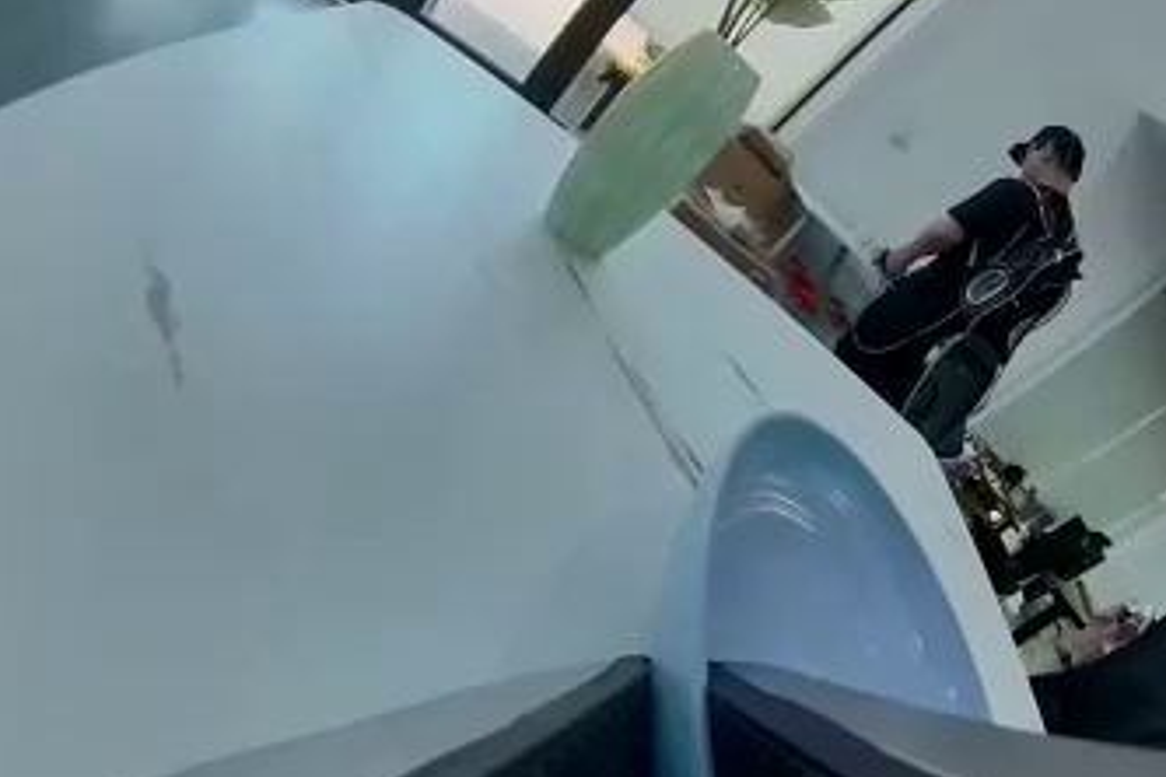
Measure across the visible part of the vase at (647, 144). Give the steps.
Physical size: about 5.5 cm
Opposite edges: (608, 105), (690, 187)
Size in pixels = sqrt((690 - 608)^2 + (187 - 105)^2) = 116 px
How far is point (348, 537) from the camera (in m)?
0.114
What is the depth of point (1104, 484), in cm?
397.1
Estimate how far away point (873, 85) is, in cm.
198.3
